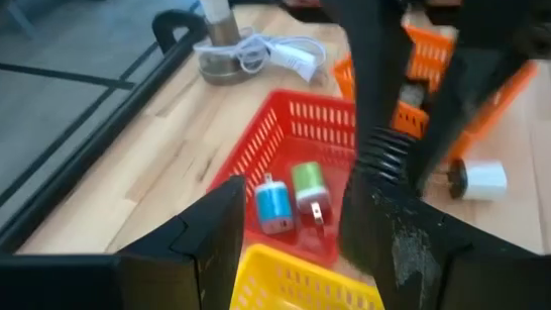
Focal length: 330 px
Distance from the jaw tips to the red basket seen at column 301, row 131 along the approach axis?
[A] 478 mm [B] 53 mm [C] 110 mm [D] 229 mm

D

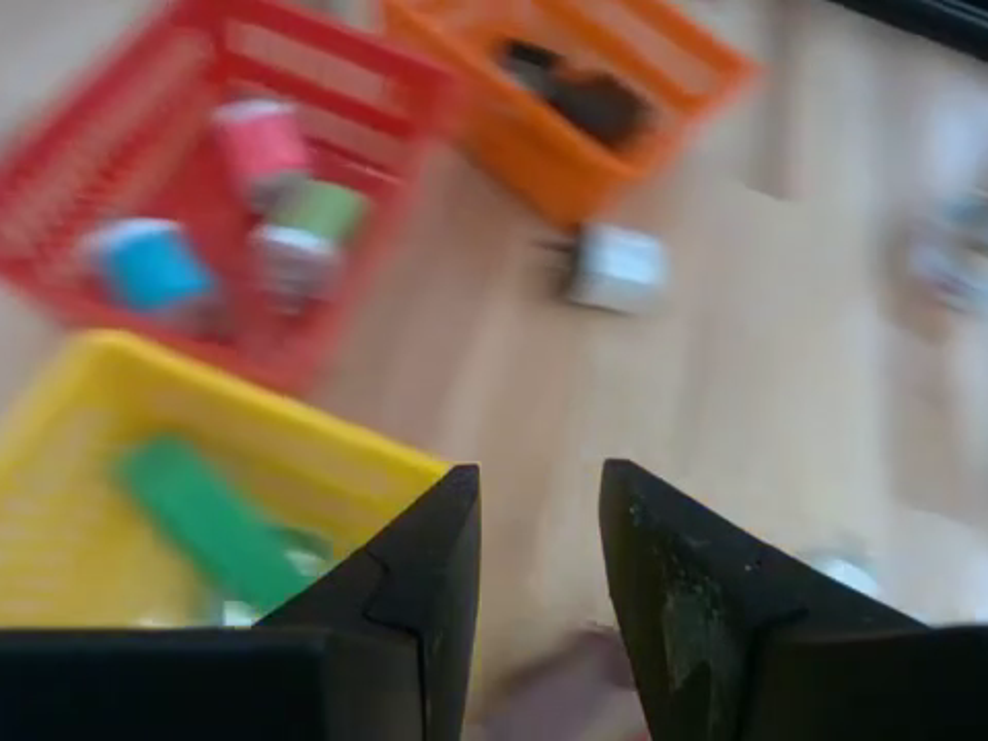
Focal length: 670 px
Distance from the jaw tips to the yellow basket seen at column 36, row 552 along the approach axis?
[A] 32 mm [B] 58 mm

B

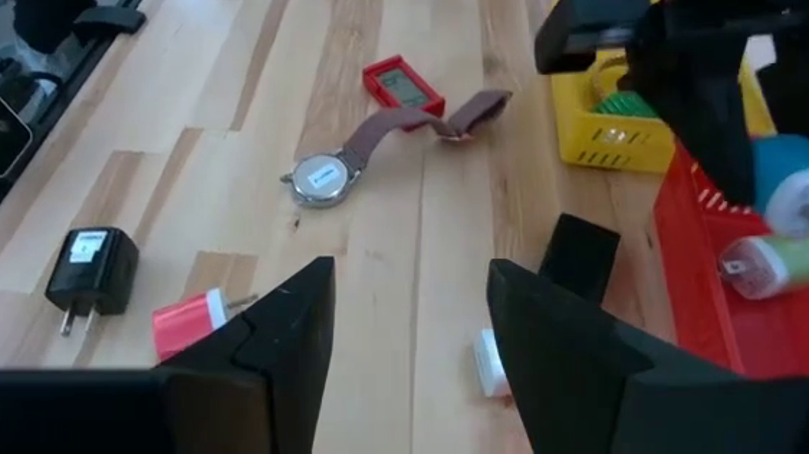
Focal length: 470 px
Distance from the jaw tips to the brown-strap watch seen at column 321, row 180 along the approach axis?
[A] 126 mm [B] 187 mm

B

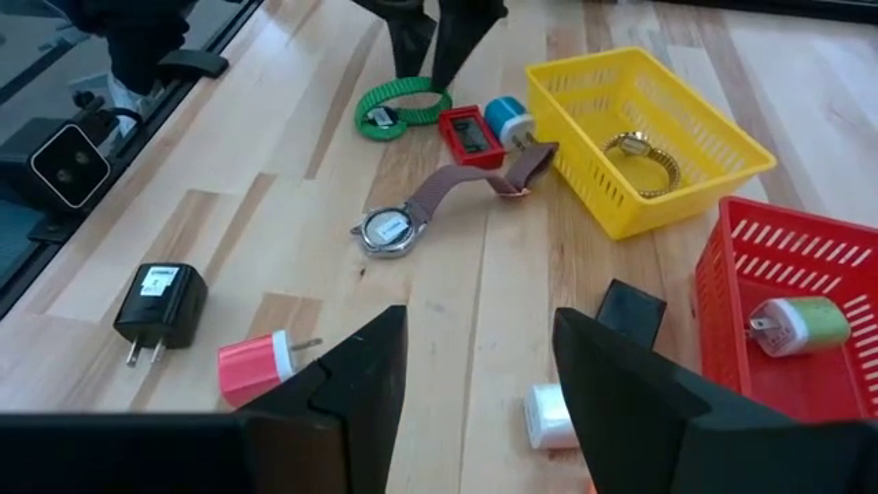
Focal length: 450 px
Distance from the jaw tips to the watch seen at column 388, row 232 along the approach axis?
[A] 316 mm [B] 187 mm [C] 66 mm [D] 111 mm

B

